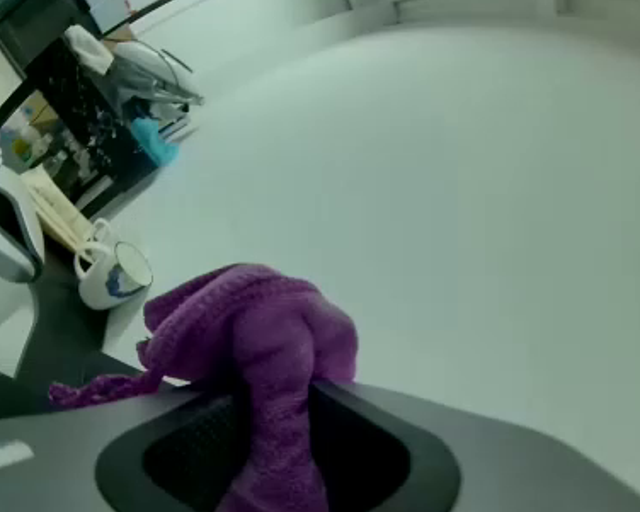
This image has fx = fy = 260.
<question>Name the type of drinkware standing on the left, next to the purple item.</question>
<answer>Mug</answer>
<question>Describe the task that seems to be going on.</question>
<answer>Handling a purple cloth</answer>
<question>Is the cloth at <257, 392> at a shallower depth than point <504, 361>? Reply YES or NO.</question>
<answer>YES</answer>
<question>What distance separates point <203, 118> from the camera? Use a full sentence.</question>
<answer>The distance from the camera to point <203, 118> is 45.3 inches.</answer>
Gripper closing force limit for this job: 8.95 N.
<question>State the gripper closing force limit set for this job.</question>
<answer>8.95 N</answer>
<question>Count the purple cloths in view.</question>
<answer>One</answer>
